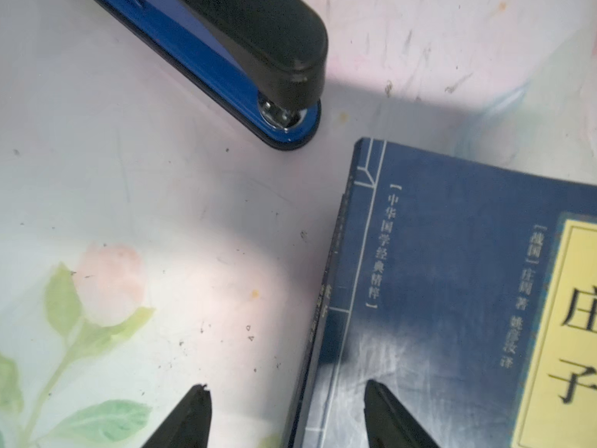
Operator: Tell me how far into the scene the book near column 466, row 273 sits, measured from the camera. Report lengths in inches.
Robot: approximately 4.4 in
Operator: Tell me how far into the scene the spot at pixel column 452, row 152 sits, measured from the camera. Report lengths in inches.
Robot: approximately 6.9 in
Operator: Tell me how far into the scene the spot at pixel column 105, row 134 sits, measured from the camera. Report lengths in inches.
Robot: approximately 5.7 in
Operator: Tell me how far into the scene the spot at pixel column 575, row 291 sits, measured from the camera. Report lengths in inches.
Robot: approximately 4.3 in
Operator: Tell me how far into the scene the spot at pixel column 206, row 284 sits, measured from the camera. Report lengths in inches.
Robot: approximately 6.0 in
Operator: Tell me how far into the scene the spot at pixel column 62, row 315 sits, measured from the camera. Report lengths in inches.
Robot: approximately 5.5 in
